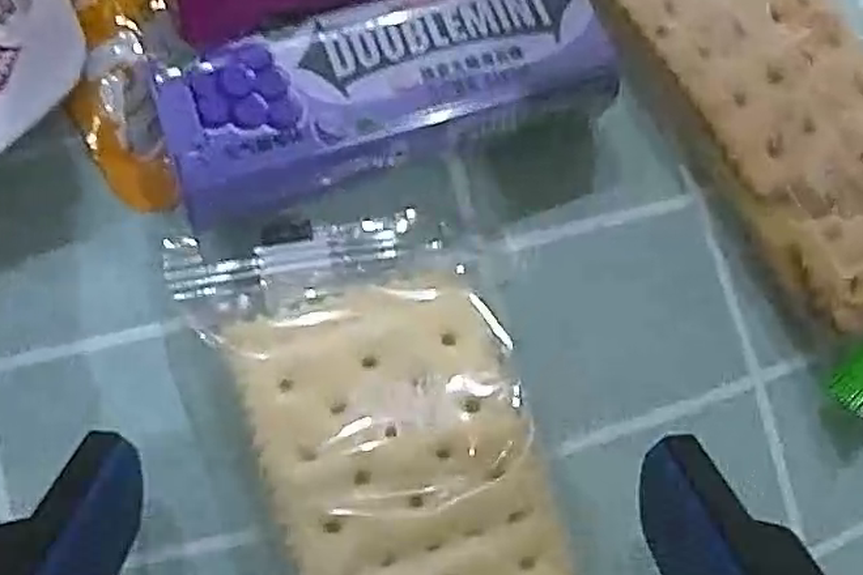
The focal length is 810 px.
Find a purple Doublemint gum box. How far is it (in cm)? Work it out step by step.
Position in the image: (387, 89)
Endpoints: (357, 6), (410, 162)
Size in the image = sqrt((410 - 357)^2 + (162 - 6)^2) = 165 px
Real size: about 2.7 cm
Depth = focal length * real size / size in the image = 810 * 2.7 / 165 = 13.3 cm
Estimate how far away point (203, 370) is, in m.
0.141
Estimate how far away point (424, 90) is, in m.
0.127
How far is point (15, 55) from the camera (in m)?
0.132
